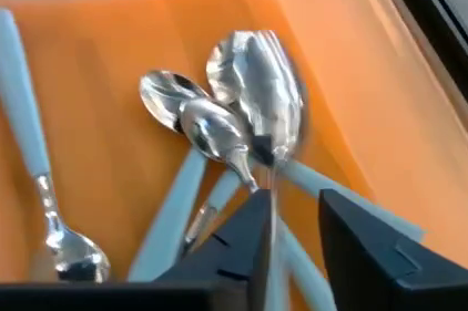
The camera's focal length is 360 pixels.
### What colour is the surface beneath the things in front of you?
Orange

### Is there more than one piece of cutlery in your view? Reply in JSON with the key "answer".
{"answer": "yes"}

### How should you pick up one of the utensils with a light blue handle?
Grip it gently by the handle

### Where is the silver spoon near <262, 90> relative to my fingertips, in my own frame in m?
left: 0.014, then up: 0.023, then forward: 0.073

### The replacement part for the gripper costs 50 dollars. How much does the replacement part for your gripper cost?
The replacement part costs 50 dollars.

